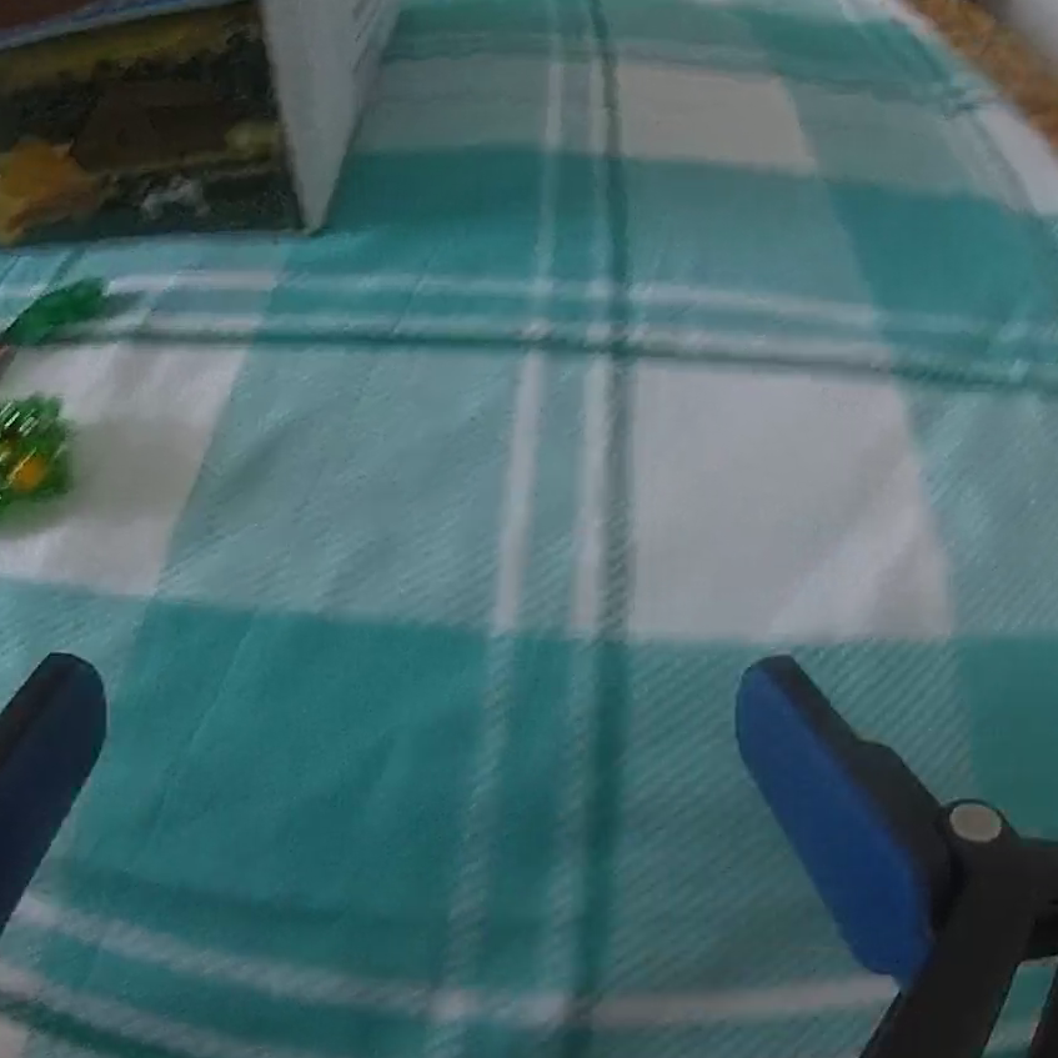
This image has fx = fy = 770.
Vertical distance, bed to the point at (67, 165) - 3.5 cm
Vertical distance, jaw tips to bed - 1.8 cm
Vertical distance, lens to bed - 14.2 cm
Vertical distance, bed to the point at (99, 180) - 2.7 cm
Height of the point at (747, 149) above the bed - 0.0 cm
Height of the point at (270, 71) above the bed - 5.7 cm
